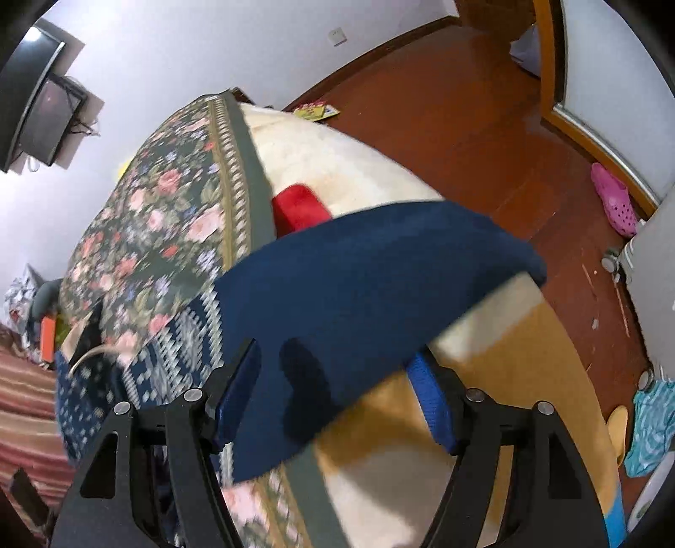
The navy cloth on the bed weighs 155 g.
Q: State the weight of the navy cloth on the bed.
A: 155 g
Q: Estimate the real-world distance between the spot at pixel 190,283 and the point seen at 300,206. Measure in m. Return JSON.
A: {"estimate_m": 0.131}
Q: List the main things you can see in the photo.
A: There is a dark navy cloth on a bed with floral fabric, a small red item, a pink clog, a reddish-brown floor, a wall with a dark screen, and a black gripper.
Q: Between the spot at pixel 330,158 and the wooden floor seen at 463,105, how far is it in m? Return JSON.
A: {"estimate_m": 0.877}
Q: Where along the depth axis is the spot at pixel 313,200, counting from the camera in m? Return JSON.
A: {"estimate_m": 0.228}
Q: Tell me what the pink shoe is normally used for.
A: It is worn on the foot to protect it while walking.
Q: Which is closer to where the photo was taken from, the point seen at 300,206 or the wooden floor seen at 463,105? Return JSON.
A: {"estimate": "point seen at 300,206"}
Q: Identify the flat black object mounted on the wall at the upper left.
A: It looks like a flat screen, such as a television or monitor.
